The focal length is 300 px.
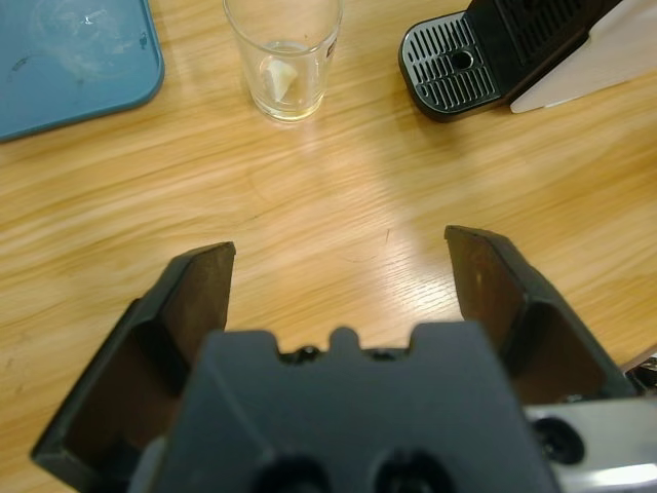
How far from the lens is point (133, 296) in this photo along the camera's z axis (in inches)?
9.50

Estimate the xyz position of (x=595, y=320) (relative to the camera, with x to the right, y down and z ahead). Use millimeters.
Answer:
(254, 53, 295)

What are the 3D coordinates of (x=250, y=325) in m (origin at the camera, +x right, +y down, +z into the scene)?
(-0.070, 0.049, 0.253)

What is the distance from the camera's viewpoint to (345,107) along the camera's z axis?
0.890 ft

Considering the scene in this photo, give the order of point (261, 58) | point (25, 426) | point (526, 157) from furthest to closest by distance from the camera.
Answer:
point (526, 157) → point (25, 426) → point (261, 58)

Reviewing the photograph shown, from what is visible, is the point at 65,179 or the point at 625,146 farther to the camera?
the point at 625,146

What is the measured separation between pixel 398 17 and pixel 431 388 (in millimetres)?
346

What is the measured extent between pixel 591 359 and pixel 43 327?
327 millimetres

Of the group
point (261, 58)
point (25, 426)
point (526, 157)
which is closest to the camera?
point (261, 58)

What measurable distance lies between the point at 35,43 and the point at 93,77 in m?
0.062

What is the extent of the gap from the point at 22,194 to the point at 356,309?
283mm

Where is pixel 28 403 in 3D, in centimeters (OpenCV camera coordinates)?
(-23.8, 10.6, 22.7)

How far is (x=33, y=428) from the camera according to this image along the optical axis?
0.226 m

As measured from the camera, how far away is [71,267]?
0.236 meters

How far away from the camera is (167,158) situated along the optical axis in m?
0.249

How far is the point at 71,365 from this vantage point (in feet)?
0.763

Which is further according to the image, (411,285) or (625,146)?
(625,146)

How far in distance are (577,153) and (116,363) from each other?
0.395 m

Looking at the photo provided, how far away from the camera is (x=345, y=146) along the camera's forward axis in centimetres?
27.0

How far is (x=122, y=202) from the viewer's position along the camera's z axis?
243 millimetres

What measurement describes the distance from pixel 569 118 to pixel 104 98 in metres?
0.424

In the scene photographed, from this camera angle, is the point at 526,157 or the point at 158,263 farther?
the point at 526,157

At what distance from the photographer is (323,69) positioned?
0.212 meters
